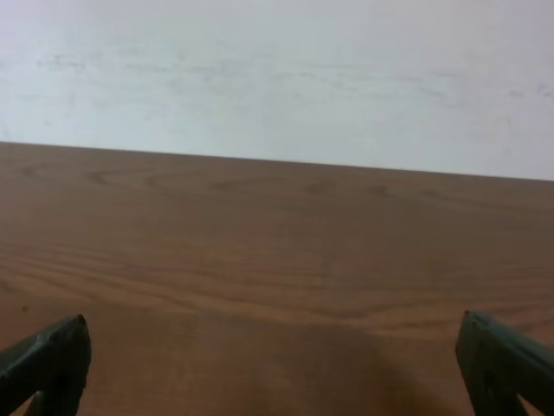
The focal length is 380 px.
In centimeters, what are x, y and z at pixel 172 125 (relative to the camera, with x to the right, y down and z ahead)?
(-16.6, -13.1, 59.0)

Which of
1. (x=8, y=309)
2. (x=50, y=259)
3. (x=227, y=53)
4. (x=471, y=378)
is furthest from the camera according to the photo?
(x=227, y=53)

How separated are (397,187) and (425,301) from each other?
22.8 cm

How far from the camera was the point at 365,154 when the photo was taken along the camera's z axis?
1.862 ft

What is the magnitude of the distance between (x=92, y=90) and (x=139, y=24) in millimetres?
134

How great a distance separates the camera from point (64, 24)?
542 mm

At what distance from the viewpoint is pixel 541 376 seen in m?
0.067

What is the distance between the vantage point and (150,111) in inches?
23.03

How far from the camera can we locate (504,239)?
44.5 centimetres

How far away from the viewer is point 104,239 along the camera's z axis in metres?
0.418

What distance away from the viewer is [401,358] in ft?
0.978

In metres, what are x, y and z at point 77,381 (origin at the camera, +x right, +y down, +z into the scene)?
(-0.049, 0.042, 0.090)

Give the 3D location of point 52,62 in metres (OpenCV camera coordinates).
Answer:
(-0.350, -0.226, 0.572)

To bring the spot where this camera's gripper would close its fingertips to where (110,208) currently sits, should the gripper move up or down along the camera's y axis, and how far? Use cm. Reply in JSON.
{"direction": "up", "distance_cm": 3.4}

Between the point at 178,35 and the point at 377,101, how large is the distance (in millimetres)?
297

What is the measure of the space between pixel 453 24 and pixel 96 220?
50.5cm

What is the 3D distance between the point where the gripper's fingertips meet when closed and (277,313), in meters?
0.247

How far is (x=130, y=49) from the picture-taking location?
1.782ft

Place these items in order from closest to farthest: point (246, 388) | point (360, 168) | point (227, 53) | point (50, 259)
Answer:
1. point (246, 388)
2. point (50, 259)
3. point (227, 53)
4. point (360, 168)

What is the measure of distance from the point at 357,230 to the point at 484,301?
0.152 meters

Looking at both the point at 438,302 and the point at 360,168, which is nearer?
the point at 438,302

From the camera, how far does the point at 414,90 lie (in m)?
0.514

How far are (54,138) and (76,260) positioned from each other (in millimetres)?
352

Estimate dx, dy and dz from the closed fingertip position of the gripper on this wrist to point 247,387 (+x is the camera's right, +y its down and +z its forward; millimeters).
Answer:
(-20, 96, 177)

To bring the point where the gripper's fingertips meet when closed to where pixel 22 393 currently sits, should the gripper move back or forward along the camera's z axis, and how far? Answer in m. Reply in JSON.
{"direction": "back", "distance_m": 0.024}

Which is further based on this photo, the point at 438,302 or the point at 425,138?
the point at 425,138

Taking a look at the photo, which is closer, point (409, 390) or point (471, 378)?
point (471, 378)
